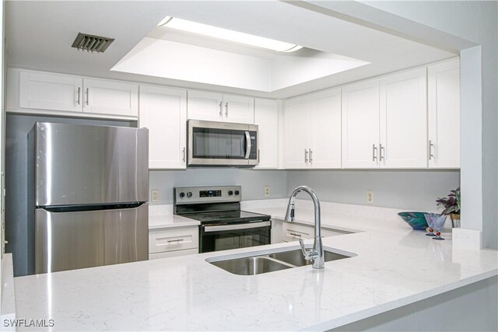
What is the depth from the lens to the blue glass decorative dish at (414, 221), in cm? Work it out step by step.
Edges: (397, 215), (425, 216)
Real size across the line of sight ≈ 19.4 cm
Apparent size = √((425 − 397)² + (216 − 215)²) = 28 px
Focal length ≈ 380 px
Distance from the camera = focal length × real size / apparent size = 380 × 19.4 / 28 = 263.3 cm
